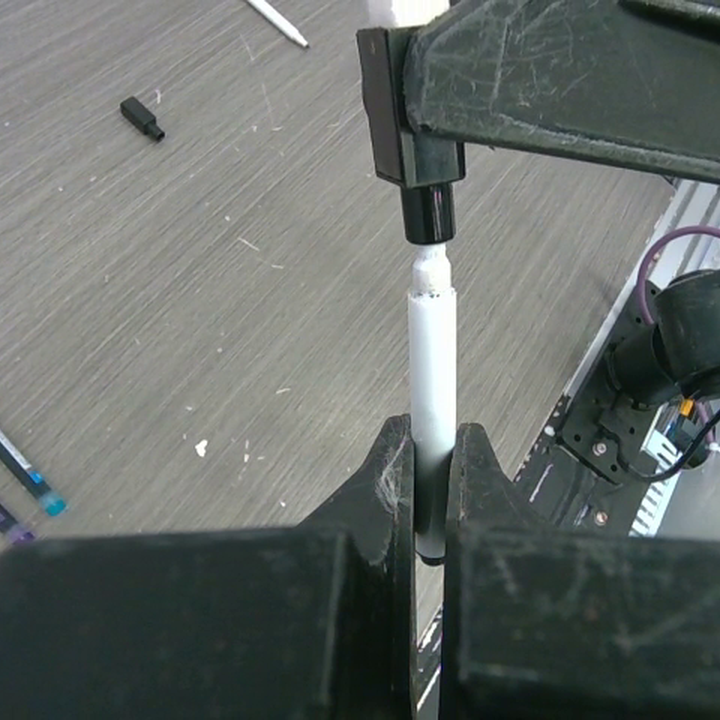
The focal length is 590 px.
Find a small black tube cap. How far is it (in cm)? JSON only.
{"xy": [140, 116], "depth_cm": 42.0}
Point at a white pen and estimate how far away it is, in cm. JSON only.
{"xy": [290, 30], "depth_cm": 50.0}
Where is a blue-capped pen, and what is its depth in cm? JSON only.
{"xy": [50, 501], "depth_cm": 32.9}
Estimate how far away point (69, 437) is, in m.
0.349
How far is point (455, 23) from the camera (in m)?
0.080
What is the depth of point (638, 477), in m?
0.475
